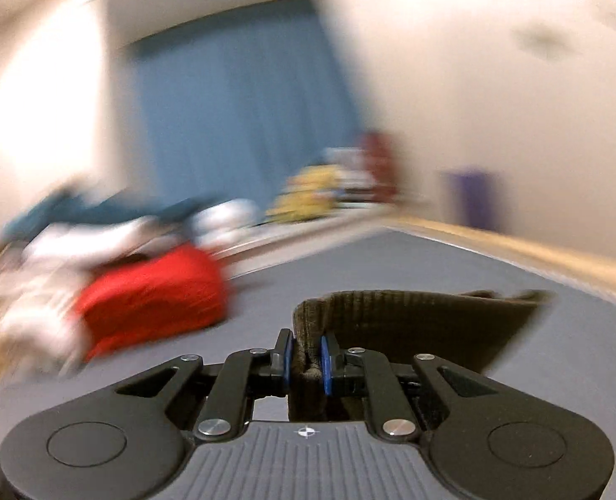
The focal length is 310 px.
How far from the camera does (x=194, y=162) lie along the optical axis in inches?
79.20

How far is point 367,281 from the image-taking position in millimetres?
1011

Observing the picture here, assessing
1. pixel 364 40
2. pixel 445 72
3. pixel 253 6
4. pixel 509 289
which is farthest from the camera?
pixel 253 6

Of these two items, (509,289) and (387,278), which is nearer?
(509,289)

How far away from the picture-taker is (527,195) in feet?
3.439

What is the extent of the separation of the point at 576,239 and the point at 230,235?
1529mm

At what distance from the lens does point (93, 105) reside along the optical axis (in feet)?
4.541

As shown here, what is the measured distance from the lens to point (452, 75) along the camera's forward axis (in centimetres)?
124.1

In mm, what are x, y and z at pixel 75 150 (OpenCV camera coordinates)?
(-1345, -599, 1388)

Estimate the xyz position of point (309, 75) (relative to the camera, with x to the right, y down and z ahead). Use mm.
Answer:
(12, -1248, 1992)

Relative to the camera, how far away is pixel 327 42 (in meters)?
1.936

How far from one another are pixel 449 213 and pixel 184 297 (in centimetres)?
137.0

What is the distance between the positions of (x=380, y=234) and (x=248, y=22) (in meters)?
1.828

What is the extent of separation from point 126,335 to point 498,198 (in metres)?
1.588

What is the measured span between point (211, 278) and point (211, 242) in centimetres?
54.1

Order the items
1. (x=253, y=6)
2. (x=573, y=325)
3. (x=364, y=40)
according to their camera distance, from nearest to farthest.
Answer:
(x=573, y=325) → (x=364, y=40) → (x=253, y=6)

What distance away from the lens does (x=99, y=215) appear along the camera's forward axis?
3.504 ft

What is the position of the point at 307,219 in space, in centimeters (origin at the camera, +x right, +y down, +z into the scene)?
(-0.5, -16.5, 171.4)

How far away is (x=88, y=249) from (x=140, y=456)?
1.232 m

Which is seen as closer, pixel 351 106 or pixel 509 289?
pixel 509 289

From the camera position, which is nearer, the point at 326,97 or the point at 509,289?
the point at 509,289

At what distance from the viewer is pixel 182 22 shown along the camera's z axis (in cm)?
175.7

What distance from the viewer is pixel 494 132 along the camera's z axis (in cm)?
112.3
